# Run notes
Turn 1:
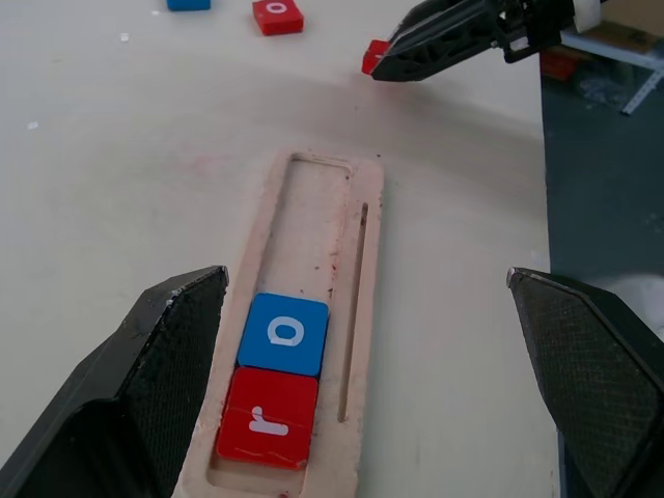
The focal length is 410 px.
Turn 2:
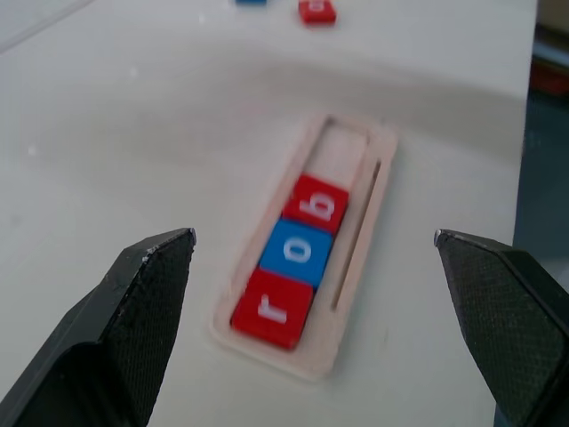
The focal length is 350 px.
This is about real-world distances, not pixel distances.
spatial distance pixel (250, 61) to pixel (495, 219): 21 cm.
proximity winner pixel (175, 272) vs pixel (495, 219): Pixel (175, 272).
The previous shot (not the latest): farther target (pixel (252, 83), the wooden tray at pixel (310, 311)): Pixel (252, 83).
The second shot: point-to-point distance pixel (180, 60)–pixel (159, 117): 6 cm.
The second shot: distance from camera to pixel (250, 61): 28 cm.
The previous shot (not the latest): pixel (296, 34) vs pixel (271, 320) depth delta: 13 cm.
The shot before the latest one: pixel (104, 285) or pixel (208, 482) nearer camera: Pixel (208, 482).
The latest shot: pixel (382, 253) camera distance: 19 cm.
